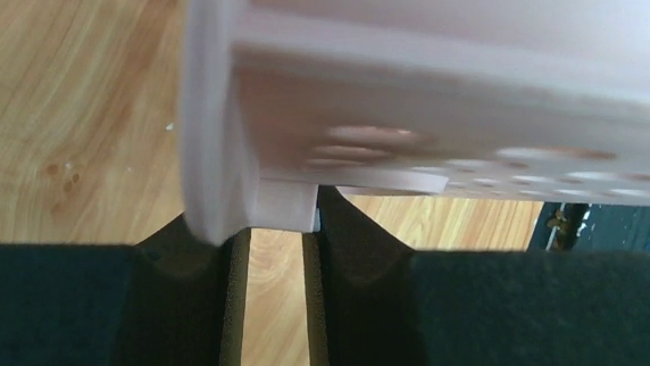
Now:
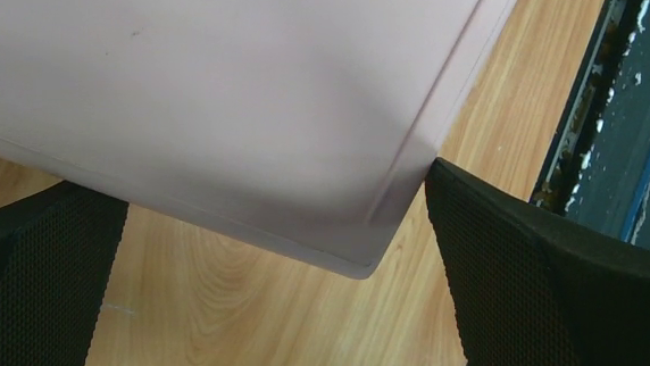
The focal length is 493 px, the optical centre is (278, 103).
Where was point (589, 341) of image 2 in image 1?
on the gripper
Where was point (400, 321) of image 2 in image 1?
hidden
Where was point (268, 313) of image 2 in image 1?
[293, 293]
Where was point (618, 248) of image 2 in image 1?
on the gripper
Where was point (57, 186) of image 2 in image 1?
on the gripper
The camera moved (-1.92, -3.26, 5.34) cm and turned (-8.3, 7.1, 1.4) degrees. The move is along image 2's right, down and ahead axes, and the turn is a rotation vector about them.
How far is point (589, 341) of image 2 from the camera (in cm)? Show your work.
Same point in image 1: it moves with the camera, so can't triangulate
Depth ~ 7.1 cm
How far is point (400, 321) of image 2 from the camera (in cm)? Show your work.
Same point in image 1: hidden, so can't triangulate
Depth ~ 25.8 cm
